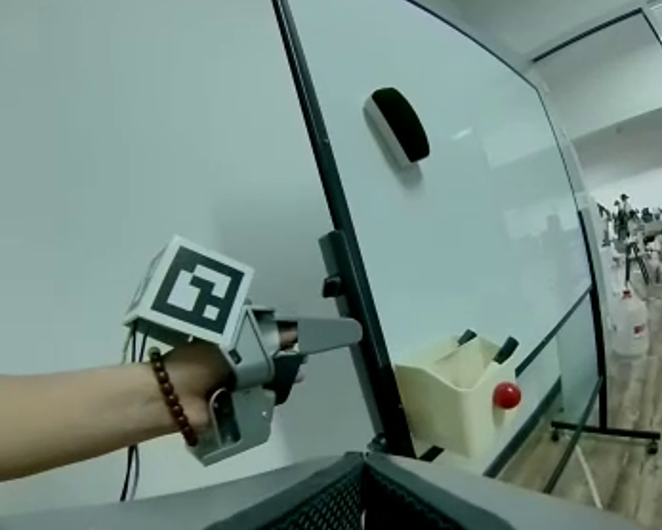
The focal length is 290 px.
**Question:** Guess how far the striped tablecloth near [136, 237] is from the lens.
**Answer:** no striped tablecloth visible

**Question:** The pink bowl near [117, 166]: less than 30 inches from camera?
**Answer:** not found

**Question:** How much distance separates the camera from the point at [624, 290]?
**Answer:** approx. 66.5 inches

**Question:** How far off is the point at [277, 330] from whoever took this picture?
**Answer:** approx. 9.3 inches

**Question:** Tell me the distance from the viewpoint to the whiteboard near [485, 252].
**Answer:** approx. 18.9 inches

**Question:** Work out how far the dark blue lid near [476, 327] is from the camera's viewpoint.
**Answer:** no dark blue lid visible

